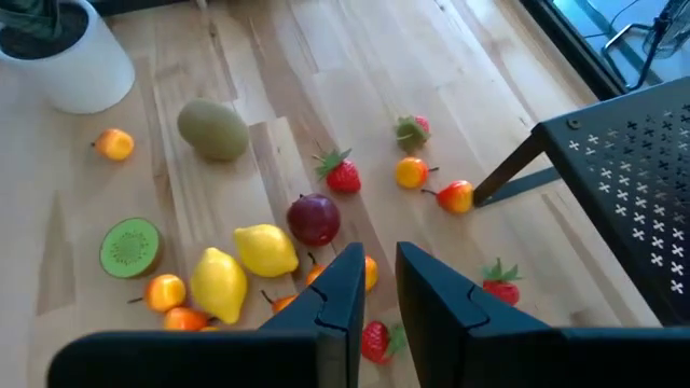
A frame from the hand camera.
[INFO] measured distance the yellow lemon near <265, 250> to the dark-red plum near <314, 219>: 0.05 m
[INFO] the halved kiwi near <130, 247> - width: 0.05 m
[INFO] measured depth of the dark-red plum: 0.30 m
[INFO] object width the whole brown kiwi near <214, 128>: 0.07 m
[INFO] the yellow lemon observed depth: 0.29 m
